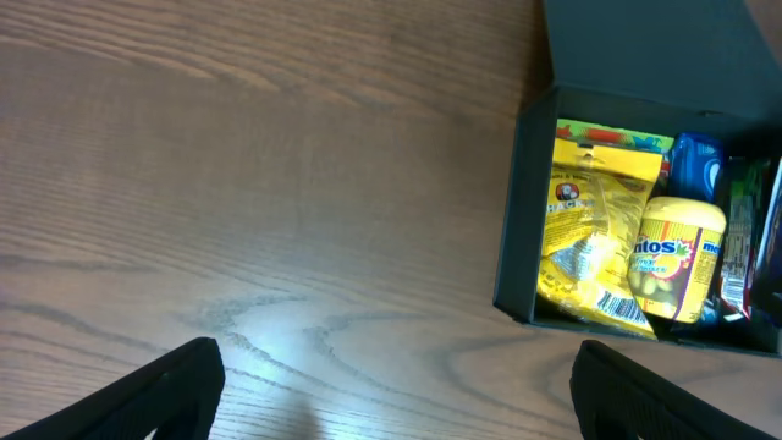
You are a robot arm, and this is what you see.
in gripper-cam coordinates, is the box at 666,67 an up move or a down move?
up

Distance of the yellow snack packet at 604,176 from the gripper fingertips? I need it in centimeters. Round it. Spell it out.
thirty centimetres

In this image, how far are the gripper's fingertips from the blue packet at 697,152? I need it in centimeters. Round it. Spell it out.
thirty-seven centimetres

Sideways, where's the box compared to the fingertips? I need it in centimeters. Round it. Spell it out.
twenty-two centimetres to the right

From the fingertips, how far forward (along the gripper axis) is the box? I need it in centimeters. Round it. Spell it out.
twenty-six centimetres

